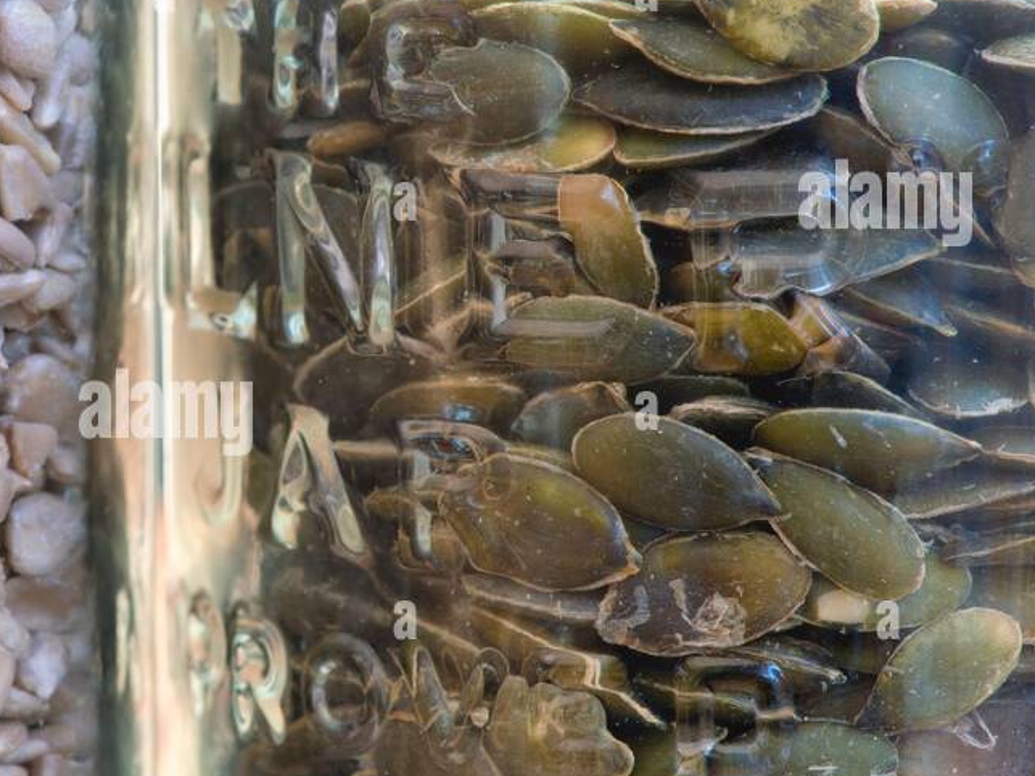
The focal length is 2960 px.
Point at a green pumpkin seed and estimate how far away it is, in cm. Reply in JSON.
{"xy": [700, 102], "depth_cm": 19.2}
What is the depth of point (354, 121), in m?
0.210
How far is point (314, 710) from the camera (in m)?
0.216
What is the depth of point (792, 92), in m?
0.191
